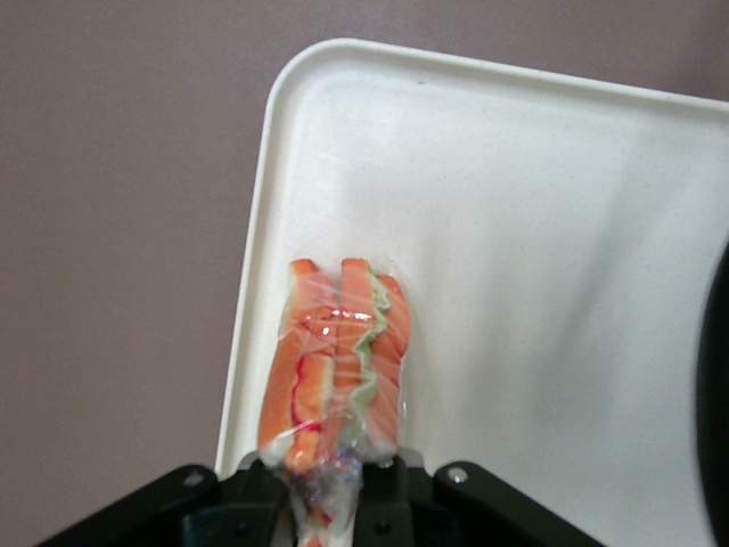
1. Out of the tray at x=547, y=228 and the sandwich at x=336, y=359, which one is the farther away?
The tray.
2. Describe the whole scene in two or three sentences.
A black gripper reaches in from the bottom of the view around an orange-red, food-like item with a wavy green edge, wrapped in clear plastic. Behind it is a white tray with rounded corners and a raised rim. The tray rests on a plain brownish-grey surface.
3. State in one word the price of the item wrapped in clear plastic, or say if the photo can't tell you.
Unknown
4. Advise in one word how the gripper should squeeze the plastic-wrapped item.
Gently
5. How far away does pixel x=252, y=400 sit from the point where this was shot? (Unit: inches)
8.8 in.
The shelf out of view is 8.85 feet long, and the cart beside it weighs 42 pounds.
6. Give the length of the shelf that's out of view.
8.85 feet
